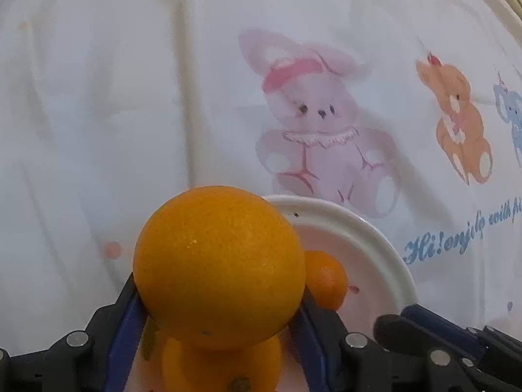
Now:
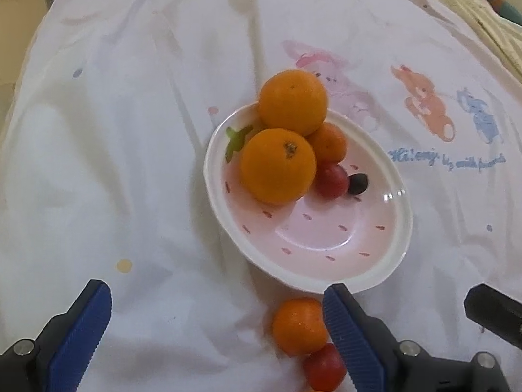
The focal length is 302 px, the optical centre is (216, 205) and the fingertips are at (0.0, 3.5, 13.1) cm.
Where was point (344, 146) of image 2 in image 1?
[341, 292]
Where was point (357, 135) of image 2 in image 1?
[363, 239]
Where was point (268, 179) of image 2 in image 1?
out of view
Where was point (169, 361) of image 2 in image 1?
out of view
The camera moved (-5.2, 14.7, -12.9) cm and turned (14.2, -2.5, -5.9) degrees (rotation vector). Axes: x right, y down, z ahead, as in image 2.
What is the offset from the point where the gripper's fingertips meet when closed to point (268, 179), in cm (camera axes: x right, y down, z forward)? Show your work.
Same point in image 1: out of view, so can't triangulate
Depth ≈ 22.4 cm
Right of the camera = (x - centre x) * depth / focal length = (268 - 216) * 22.4 / 302 = 3.9 cm
Down from the camera = (y - centre y) * depth / focal length = (179 - 205) * 22.4 / 302 = -1.9 cm
Offset = (right, down, depth) - fingertips = (3.9, -1.9, 22.4) - (0.0, 3.5, 13.1) = (3.9, -5.4, 9.3) cm
Between the fingers? no
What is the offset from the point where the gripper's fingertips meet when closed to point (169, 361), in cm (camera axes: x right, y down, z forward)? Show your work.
Same point in image 1: out of view, so can't triangulate
Depth ≈ 17.9 cm
Right of the camera ≈ -3.1 cm
Down from the camera ≈ 10.3 cm
Offset = (right, down, depth) - fingertips = (-3.1, 10.3, 17.9) - (0.0, 3.5, 13.1) = (-3.1, 6.8, 4.8) cm
Between the fingers? no
